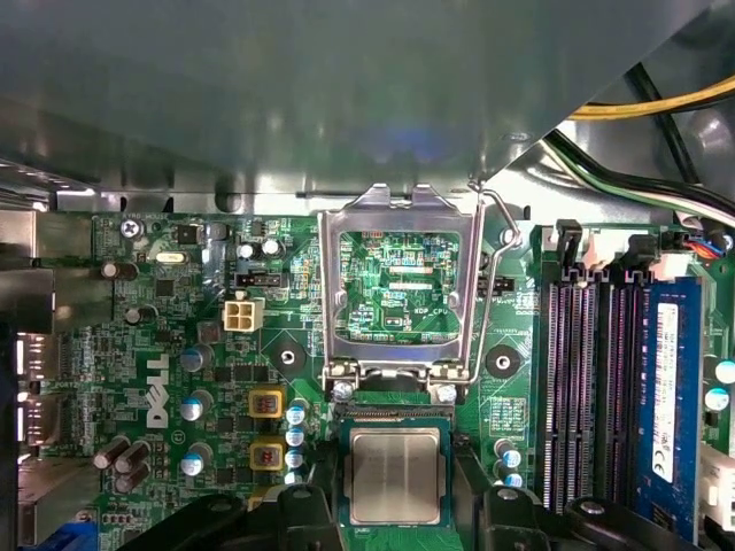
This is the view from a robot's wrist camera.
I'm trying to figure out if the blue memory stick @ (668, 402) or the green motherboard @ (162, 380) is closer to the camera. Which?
That's the blue memory stick.
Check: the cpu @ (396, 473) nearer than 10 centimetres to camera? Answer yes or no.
no
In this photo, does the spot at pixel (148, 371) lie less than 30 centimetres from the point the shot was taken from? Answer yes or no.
yes
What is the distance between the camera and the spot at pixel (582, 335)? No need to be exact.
The camera is 15 centimetres from the spot at pixel (582, 335).
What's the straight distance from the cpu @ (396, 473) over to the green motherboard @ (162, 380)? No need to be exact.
The distance is about 9 centimetres.
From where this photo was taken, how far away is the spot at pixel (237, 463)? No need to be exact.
Roughly 16 centimetres.
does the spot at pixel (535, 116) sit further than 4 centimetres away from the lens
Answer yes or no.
yes
